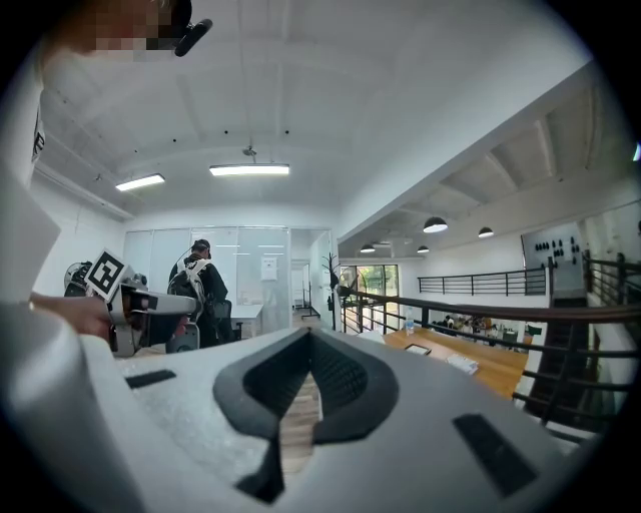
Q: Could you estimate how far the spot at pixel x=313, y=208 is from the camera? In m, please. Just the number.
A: 3.38
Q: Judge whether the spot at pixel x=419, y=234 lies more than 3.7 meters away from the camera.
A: yes
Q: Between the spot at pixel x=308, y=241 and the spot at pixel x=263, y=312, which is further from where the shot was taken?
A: spot at pixel x=308, y=241
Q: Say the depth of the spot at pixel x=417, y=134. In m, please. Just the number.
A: 1.13
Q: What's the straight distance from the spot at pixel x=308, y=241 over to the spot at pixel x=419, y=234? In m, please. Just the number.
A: 5.42
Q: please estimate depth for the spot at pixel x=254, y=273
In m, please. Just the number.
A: 2.94
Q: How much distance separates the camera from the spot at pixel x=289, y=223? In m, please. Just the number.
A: 3.20
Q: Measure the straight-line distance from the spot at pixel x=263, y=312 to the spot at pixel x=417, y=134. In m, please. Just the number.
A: 3.62
